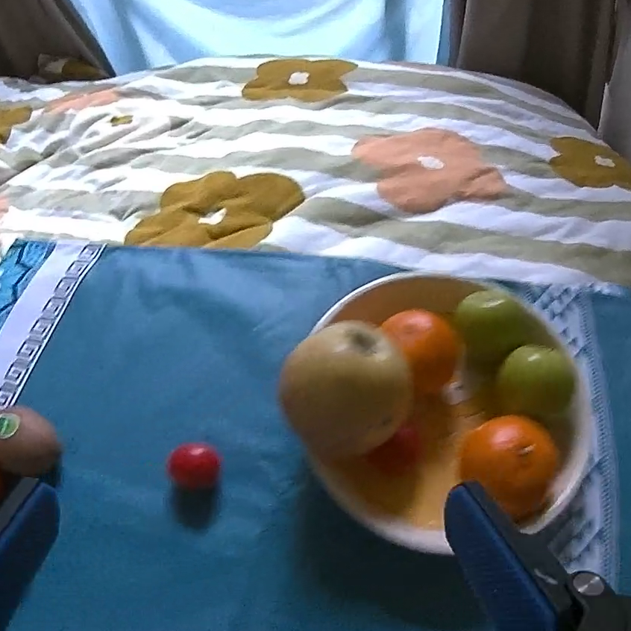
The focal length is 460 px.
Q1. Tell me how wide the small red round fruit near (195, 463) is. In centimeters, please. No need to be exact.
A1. roughly 3 centimeters

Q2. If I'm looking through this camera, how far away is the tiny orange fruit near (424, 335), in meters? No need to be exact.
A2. roughly 0.27 meters

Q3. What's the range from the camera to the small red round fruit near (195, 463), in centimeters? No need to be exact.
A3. roughly 27 centimeters

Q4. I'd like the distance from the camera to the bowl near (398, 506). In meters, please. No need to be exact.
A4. roughly 0.25 meters

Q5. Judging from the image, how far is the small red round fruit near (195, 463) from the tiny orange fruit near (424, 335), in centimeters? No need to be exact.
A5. roughly 16 centimeters

